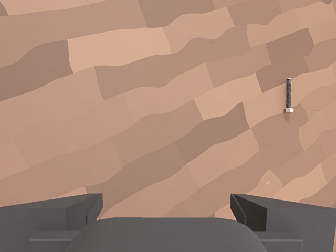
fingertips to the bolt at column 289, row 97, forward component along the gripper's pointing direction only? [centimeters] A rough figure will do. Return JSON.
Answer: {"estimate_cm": 12}
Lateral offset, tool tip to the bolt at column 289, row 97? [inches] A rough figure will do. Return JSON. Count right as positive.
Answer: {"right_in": 5}
